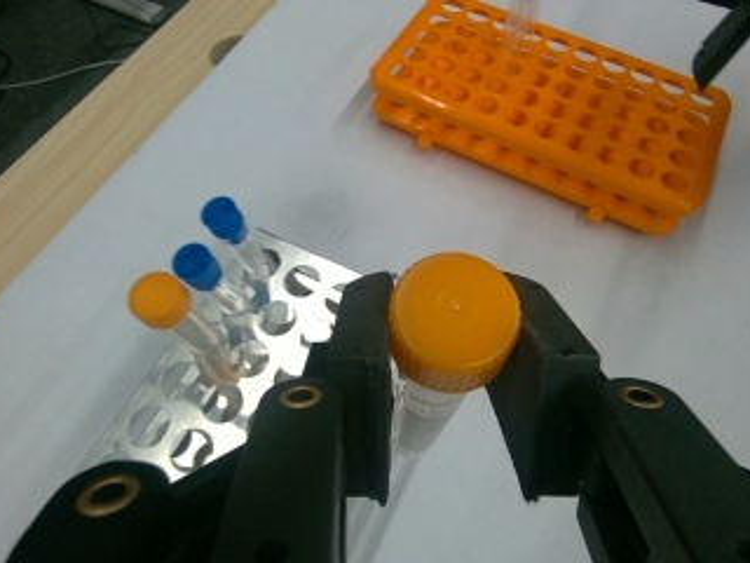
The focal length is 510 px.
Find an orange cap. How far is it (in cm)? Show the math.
Location: (453, 315)
Edges: (454, 254), (454, 392)
Size in pixels = 392 - 254 = 138 px
Physical size ≈ 2.5 cm
Distance = focal length × physical size / size in pixels = 510 × 2.5 / 138 = 9.2 cm
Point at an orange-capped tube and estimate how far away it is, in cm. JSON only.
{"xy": [160, 303], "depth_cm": 19.3}
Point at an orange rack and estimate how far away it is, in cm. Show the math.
Location: (589, 123)
Edges: (386, 53), (711, 175)
Size in pixels = √((711 - 386)² + (175 - 53)²) = 347 px
Physical size ≈ 24.0 cm
Distance = focal length × physical size / size in pixels = 510 × 24.0 / 347 = 35.3 cm
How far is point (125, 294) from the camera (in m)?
0.33
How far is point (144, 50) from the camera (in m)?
0.47
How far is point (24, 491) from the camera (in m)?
0.28
